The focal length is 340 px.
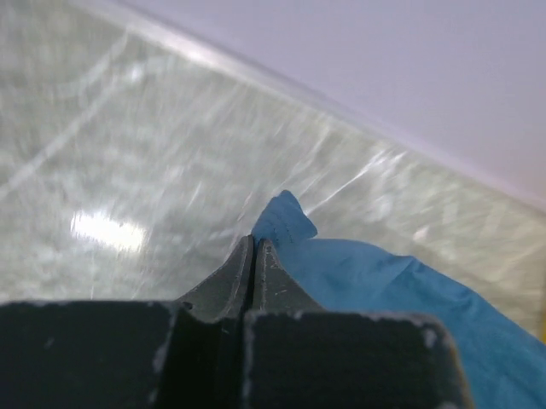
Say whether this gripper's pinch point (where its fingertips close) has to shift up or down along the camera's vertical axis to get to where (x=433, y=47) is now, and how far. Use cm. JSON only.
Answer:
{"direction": "up", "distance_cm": 14.2}

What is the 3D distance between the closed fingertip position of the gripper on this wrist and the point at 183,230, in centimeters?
19.1

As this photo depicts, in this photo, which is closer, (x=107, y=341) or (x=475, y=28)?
(x=107, y=341)

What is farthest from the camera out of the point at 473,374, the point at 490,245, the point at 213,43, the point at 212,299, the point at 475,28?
the point at 490,245

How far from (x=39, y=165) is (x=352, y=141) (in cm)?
31.9

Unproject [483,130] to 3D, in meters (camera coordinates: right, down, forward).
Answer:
(0.221, -0.079, 0.346)

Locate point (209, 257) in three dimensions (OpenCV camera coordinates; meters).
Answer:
(-0.061, 0.050, 0.328)

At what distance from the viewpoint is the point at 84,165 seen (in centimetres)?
30.1

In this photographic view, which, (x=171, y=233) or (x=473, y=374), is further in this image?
(x=473, y=374)

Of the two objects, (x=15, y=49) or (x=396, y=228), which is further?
(x=396, y=228)

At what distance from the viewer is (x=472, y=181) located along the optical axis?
1.461 feet

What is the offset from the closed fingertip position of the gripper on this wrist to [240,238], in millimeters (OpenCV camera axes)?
(-26, 14, 190)

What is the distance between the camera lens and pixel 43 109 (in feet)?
0.970

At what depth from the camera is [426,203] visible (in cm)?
41.8

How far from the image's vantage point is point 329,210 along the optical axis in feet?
1.227

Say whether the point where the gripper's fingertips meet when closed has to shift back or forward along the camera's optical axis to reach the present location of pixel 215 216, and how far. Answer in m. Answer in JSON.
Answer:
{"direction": "forward", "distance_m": 0.184}

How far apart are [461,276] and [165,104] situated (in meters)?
0.408

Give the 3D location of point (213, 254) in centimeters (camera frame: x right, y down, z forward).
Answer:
(-5.7, 4.7, 32.9)

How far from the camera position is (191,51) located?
1.124 feet

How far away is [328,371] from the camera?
0.097ft

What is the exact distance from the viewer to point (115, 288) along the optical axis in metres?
0.299

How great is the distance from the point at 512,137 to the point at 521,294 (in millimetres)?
242

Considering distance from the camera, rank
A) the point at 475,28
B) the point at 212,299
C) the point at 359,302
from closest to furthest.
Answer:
the point at 212,299, the point at 475,28, the point at 359,302

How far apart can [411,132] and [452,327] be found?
24.2cm

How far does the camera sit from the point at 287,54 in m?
0.321

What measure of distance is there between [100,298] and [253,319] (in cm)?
30.9

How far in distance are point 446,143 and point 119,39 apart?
37.3 cm
